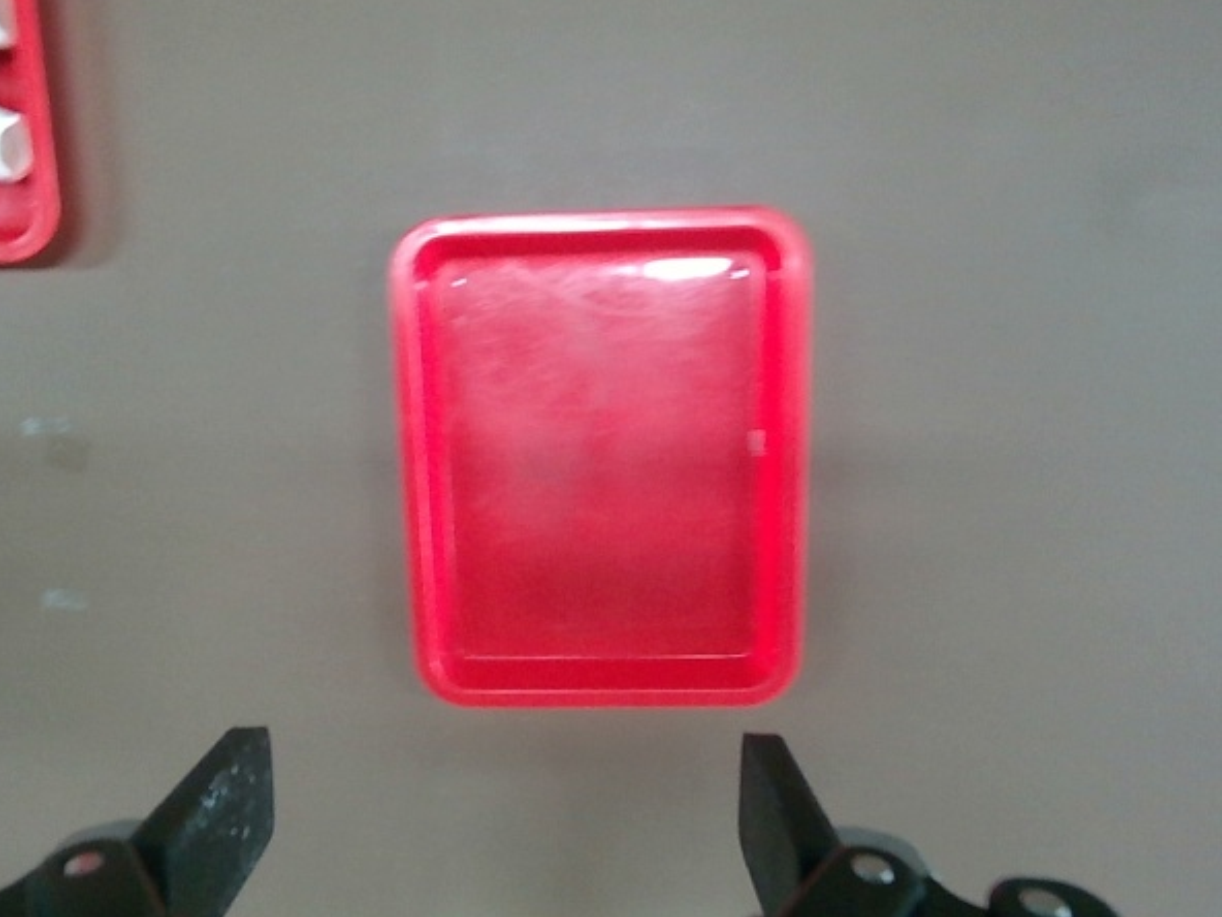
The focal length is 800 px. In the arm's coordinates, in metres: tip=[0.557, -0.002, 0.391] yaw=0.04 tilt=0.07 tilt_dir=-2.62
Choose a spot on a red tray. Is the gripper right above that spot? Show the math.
Red tray: pixel (605, 459)
Where the gripper would land: (583, 459)
Error right in the picture ≈ 0.015 m
Error up in the picture ≈ 0.000 m
Picture right, in the arm's axes = (cos(yaw), sin(yaw)) = (cos(0.04), sin(0.04)) = (0.999, 0.040)
Picture up, in the arm's axes = (-sin(yaw), cos(yaw)) = (-0.040, 0.999)
Move = error right × picture right + error up × picture up = 0.015 × (0.999, 0.040) + 0.000 × (-0.040, 0.999) = (0.015, 0.001) m
New position = tip + move = (0.557, -0.002) + (0.015, 0.001) = (0.572, -0.001) m
Distance to move = √(0.015² + 0.001²) = 0.015 m
Lined up (within 0.02 m)? 0.015 < 0.02, so yes
